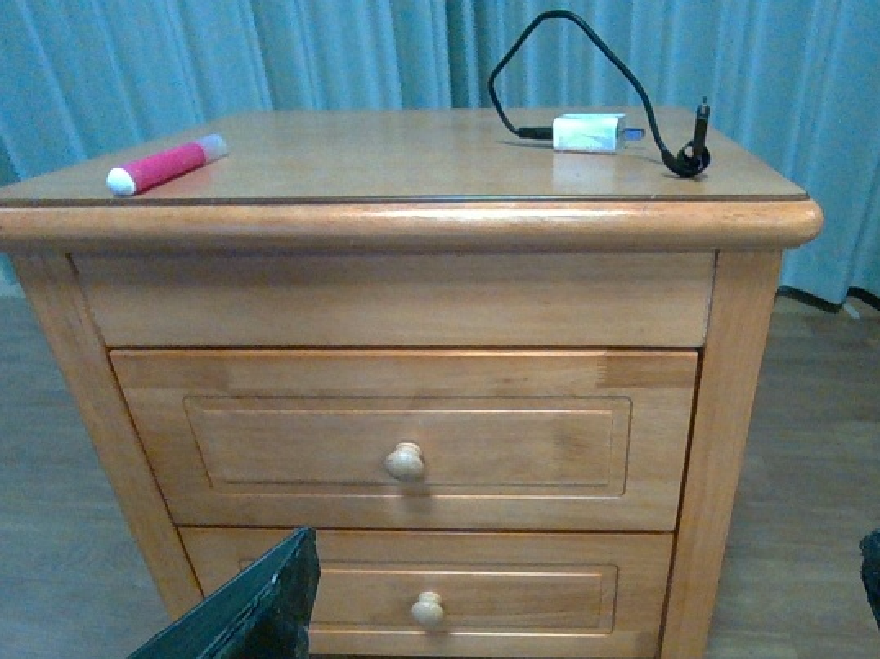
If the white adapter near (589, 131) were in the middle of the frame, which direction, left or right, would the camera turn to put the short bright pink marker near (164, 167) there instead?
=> left
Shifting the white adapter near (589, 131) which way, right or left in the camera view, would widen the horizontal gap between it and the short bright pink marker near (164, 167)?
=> right
